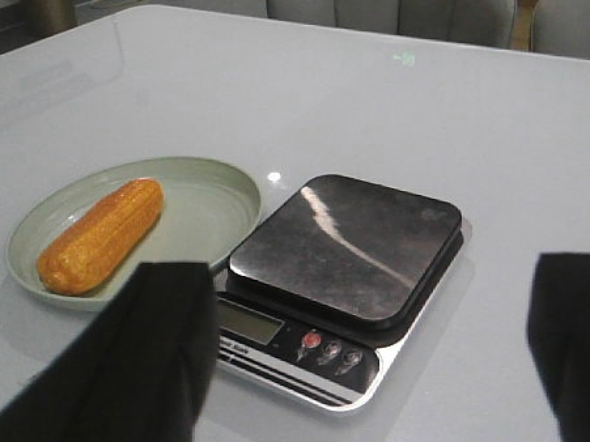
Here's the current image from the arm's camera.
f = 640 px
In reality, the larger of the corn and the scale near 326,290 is the scale.
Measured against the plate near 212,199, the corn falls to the left in the image.
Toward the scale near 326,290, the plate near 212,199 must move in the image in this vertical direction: down.
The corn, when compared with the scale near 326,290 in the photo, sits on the left.
